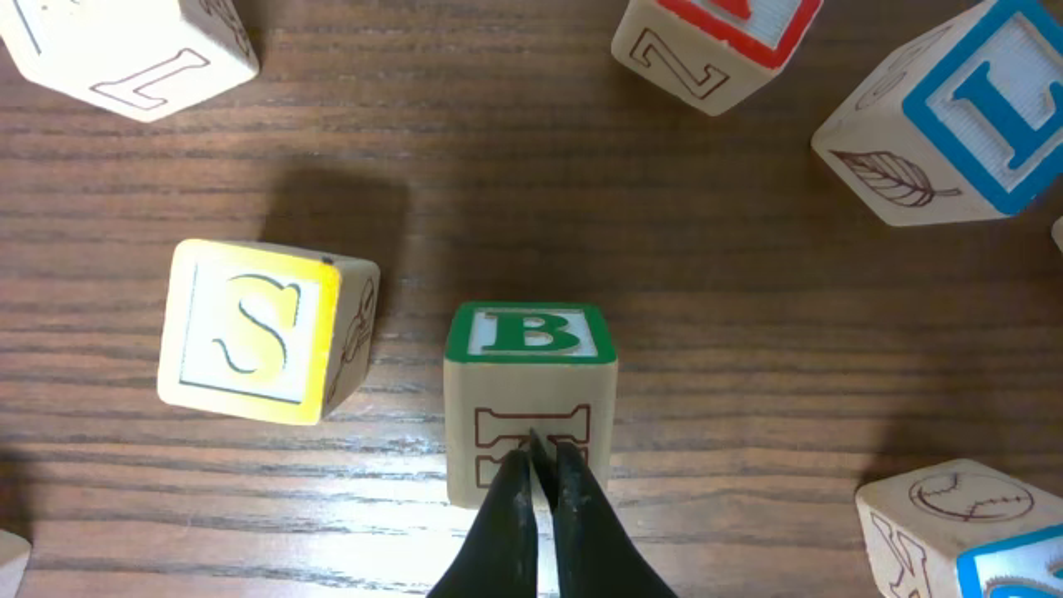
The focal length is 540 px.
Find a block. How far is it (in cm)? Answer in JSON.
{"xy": [271, 304], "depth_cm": 9.5}
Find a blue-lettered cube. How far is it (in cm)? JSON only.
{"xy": [960, 524], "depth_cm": 10.7}
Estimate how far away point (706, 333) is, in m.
0.127
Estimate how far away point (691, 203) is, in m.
0.125
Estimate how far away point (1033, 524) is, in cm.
10.2
